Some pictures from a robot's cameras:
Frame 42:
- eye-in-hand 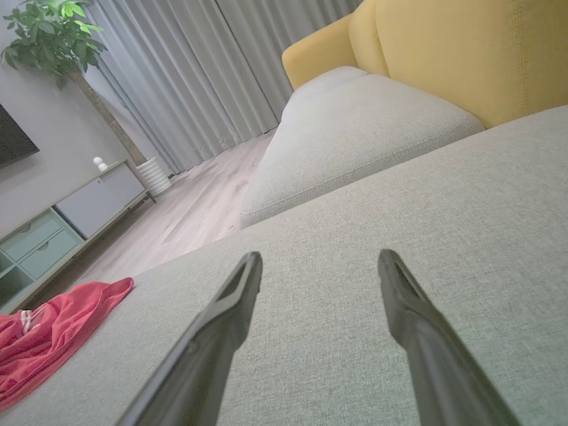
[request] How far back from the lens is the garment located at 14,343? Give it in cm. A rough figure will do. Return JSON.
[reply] {"result_cm": 40}
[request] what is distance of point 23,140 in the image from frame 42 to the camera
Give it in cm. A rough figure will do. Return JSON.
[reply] {"result_cm": 247}
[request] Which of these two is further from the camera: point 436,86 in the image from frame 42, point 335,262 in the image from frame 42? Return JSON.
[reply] {"result": "point 436,86 in the image from frame 42"}
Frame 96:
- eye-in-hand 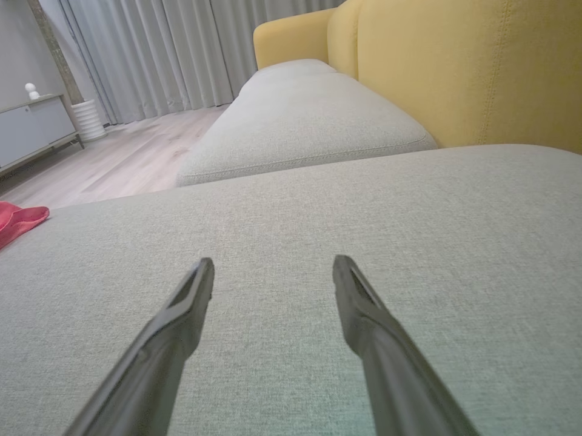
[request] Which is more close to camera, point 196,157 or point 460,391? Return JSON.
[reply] {"result": "point 460,391"}
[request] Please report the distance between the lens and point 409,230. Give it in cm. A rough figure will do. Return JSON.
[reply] {"result_cm": 26}
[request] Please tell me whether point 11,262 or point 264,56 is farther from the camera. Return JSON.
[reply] {"result": "point 264,56"}
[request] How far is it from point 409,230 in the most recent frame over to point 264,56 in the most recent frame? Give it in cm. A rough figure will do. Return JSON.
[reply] {"result_cm": 275}
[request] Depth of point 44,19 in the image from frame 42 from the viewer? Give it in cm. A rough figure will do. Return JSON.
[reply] {"result_cm": 277}
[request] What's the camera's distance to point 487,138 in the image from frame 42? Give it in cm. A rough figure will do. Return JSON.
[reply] {"result_cm": 36}
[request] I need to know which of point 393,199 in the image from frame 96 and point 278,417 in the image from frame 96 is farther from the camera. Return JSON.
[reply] {"result": "point 393,199 in the image from frame 96"}
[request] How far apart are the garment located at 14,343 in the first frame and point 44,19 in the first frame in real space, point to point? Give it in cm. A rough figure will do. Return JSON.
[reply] {"result_cm": 347}
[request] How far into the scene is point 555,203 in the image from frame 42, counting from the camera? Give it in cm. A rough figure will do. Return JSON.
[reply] {"result_cm": 21}
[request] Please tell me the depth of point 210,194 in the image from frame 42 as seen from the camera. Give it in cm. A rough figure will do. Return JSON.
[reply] {"result_cm": 241}
